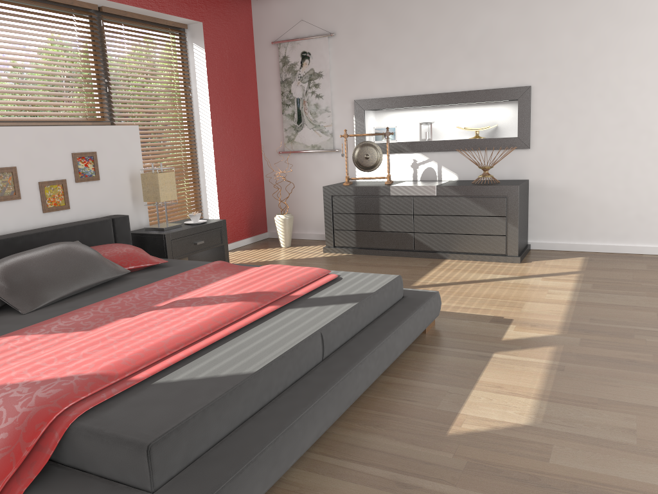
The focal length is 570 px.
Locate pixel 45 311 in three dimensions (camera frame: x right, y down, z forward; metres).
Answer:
(-1.33, 0.30, 2.67)

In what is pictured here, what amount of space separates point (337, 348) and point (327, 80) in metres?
3.73

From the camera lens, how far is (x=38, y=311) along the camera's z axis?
8.79 ft

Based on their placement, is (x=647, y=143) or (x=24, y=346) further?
(x=647, y=143)

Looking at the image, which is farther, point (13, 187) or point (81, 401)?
point (13, 187)

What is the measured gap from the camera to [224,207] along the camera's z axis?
5.50 meters

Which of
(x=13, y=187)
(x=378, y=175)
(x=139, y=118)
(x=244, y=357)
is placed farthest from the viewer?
(x=378, y=175)

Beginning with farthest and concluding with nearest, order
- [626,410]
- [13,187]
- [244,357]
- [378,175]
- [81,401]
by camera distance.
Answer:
[378,175] → [13,187] → [626,410] → [244,357] → [81,401]

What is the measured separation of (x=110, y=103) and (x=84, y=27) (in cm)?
57

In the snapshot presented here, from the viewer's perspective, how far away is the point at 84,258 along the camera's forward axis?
3058 mm

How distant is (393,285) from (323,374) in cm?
92

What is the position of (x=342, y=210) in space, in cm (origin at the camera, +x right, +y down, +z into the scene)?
(12, -32, 509)

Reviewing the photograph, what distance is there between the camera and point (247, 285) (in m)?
2.76

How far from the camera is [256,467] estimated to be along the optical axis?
1579 millimetres

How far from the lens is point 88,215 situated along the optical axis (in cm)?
399

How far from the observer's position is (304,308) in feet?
8.23

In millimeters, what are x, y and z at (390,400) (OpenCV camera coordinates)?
(245, 612, 2277)

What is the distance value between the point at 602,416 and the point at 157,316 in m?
1.74

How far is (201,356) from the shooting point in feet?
6.60

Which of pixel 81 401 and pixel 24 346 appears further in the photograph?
pixel 24 346

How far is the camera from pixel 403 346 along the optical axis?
2624mm

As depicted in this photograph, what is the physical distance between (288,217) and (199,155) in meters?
1.02

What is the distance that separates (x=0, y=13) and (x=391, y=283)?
3034 mm
